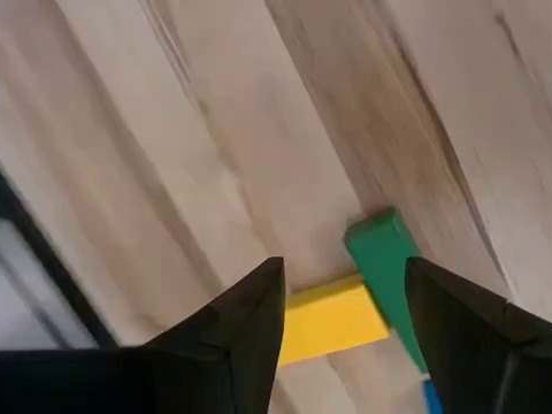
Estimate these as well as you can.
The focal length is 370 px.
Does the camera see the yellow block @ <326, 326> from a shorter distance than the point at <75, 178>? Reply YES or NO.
YES
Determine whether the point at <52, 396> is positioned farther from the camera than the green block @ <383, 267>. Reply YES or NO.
NO
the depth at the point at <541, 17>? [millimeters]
116 mm, roughly.
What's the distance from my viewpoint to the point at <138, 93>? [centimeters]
I'd estimate 18.2 cm.
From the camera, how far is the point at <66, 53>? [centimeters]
That's 18.8 cm.
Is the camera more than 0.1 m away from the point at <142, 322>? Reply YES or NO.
YES
